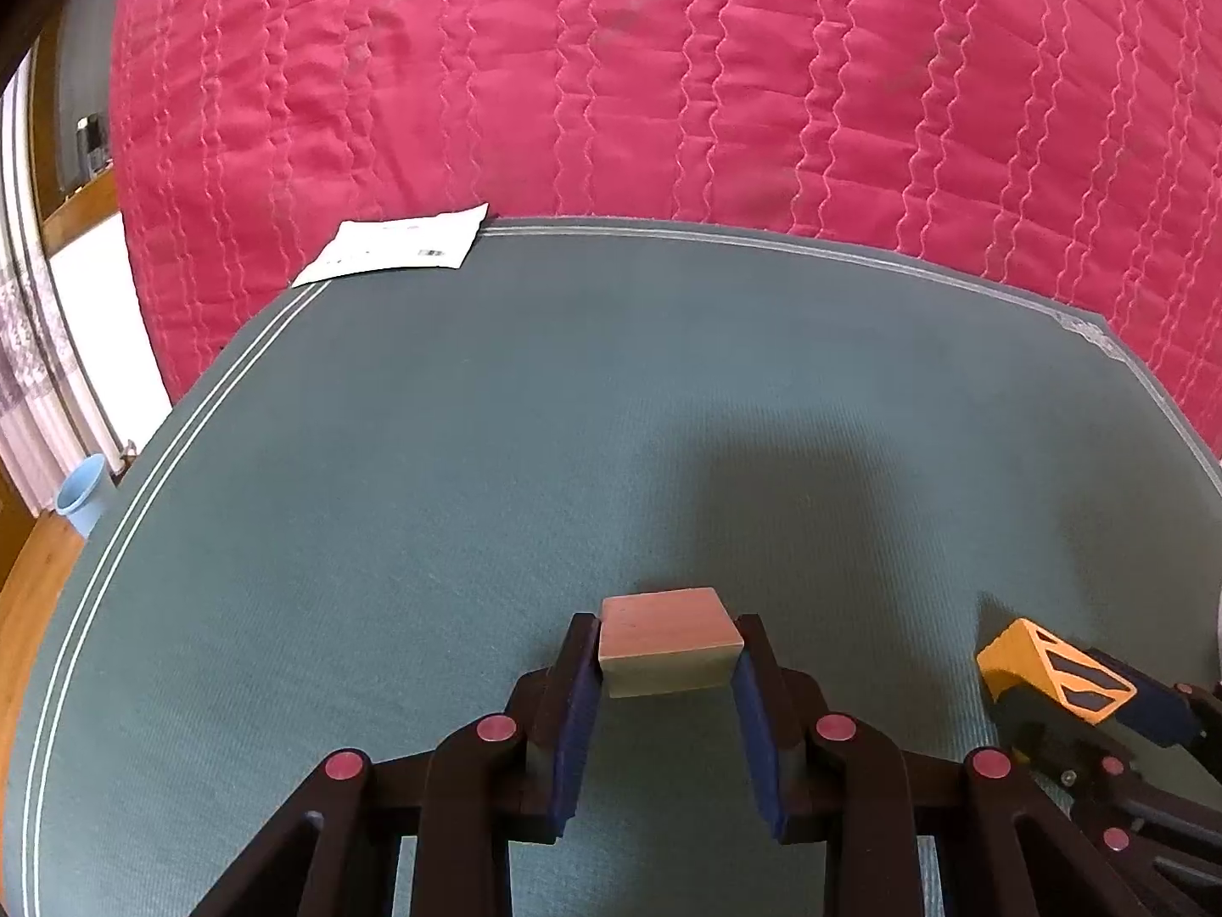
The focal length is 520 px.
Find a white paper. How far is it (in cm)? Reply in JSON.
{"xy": [397, 249], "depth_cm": 32.7}
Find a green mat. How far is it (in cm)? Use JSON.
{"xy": [414, 491], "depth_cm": 18.5}
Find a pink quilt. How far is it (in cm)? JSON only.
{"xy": [669, 66], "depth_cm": 30.8}
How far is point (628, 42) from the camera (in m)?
0.293
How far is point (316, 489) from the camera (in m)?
0.181
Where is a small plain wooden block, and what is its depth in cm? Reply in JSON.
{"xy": [670, 648], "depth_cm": 10.5}
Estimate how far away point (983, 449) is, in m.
0.231
